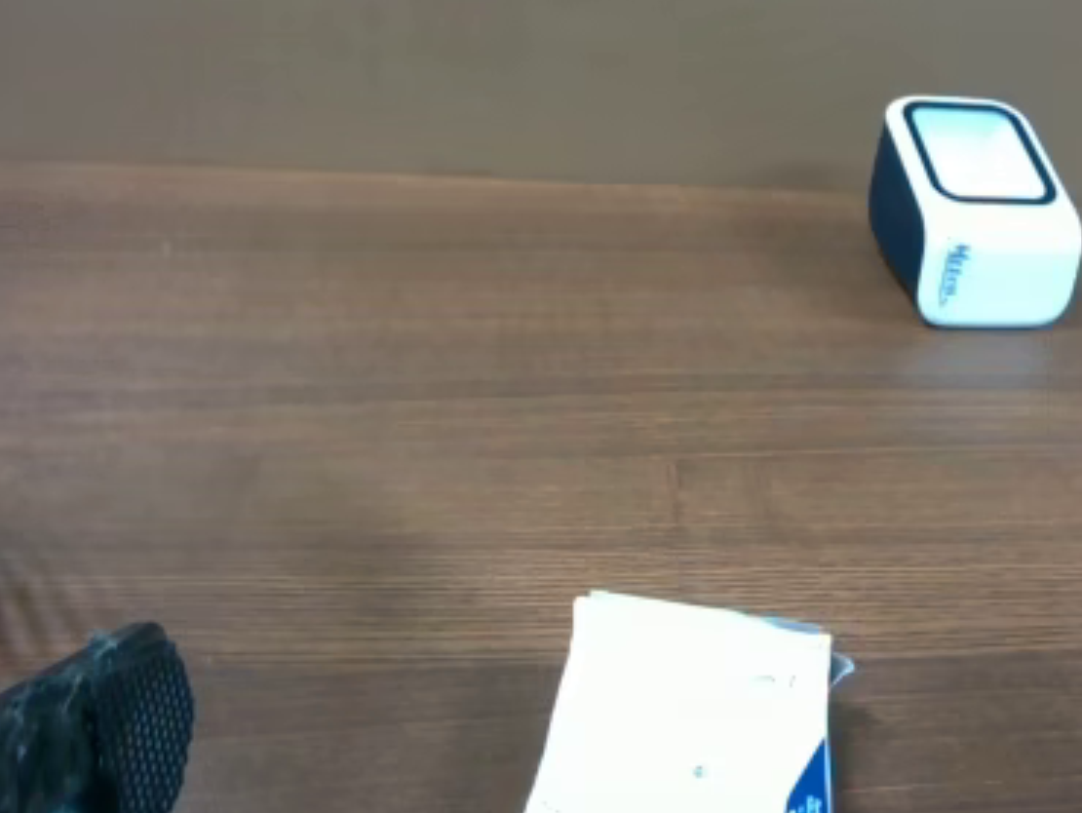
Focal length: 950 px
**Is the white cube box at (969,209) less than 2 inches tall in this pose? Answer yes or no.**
no

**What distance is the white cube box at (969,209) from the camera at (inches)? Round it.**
19 inches

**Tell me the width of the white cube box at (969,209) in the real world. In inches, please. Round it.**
4 inches

